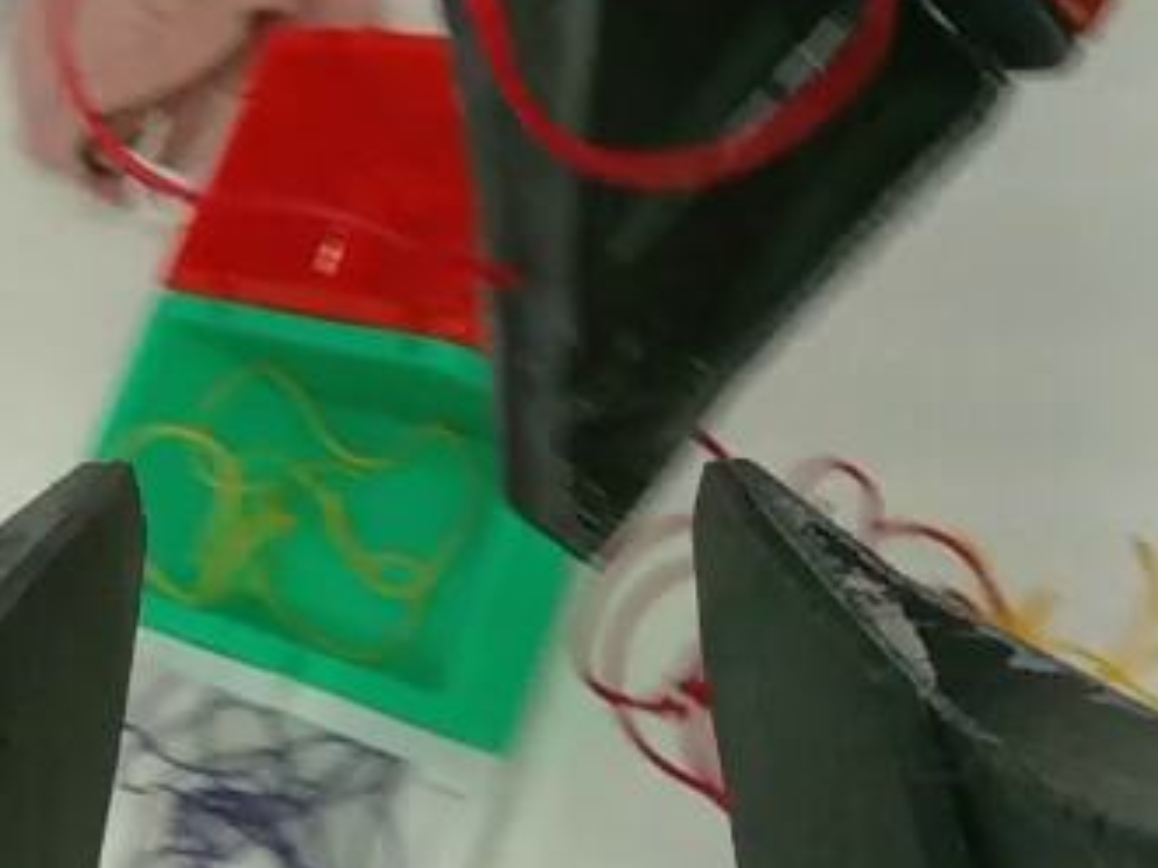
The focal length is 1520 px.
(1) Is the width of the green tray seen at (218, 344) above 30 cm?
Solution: no
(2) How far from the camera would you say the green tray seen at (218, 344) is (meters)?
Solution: 0.583 m
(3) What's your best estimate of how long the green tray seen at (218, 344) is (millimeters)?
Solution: 184 mm
